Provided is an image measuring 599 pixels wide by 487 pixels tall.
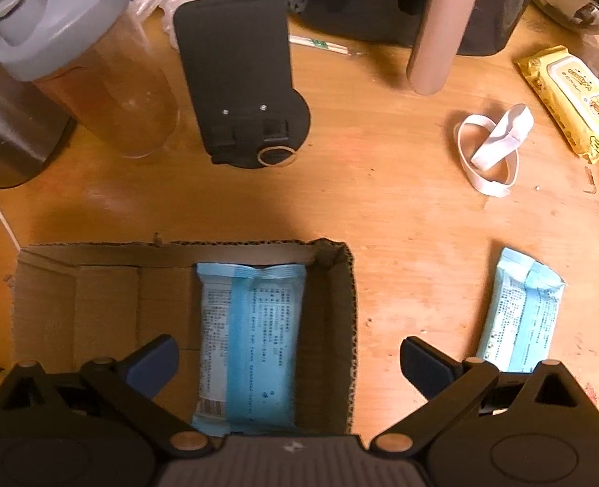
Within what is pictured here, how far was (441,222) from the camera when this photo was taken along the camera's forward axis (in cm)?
26.5

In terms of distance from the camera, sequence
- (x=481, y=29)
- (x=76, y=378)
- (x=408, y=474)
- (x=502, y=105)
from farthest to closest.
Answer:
(x=502, y=105)
(x=481, y=29)
(x=76, y=378)
(x=408, y=474)

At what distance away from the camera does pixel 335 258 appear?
20.4 centimetres

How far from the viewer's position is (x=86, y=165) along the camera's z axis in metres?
0.279

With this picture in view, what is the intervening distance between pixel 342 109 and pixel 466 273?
171mm

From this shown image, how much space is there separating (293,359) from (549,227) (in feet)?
0.838

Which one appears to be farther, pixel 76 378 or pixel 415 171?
pixel 415 171

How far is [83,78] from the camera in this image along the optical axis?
155mm

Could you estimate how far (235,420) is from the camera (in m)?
0.207

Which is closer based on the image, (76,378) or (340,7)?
(76,378)

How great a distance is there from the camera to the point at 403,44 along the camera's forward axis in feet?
0.957

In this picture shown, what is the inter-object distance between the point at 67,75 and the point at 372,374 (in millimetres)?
279

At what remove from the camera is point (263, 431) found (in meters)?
0.208

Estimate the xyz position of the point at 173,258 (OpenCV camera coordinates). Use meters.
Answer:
(-0.084, 0.009, 0.223)

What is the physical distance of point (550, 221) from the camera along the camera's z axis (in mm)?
264

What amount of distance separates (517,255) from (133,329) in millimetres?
309

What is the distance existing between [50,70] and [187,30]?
7.9 centimetres

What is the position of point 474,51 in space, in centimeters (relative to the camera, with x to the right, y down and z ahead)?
(17.6, -19.3, 27.9)

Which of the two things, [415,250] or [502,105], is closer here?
[415,250]

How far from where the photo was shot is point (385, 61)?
0.979 feet

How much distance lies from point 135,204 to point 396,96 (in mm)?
247

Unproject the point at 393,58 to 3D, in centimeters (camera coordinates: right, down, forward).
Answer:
(9.3, -18.1, 29.9)

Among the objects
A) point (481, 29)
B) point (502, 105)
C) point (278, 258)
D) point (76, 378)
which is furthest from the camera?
point (502, 105)
